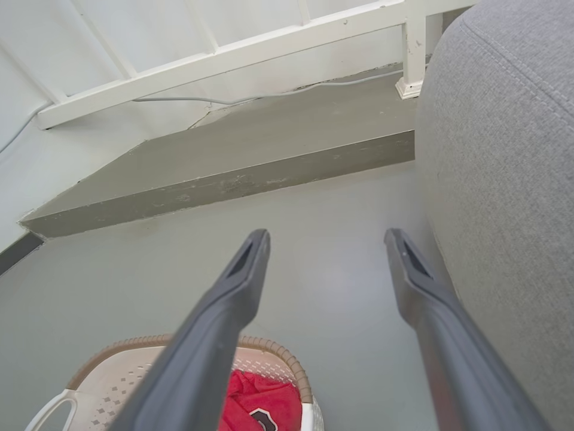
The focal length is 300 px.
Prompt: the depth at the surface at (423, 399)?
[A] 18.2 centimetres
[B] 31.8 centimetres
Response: B

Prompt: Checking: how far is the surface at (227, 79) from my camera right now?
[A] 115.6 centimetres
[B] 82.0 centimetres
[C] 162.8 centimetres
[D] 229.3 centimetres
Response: B

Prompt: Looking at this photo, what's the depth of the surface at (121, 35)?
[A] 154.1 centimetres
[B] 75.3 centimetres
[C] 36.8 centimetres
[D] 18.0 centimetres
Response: B

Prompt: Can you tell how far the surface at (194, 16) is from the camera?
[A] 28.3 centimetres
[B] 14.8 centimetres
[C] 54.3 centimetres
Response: C

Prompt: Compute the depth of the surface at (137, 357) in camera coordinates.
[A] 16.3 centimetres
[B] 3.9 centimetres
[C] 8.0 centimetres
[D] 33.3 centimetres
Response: D

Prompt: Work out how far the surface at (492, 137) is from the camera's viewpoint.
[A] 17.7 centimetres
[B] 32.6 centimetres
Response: A

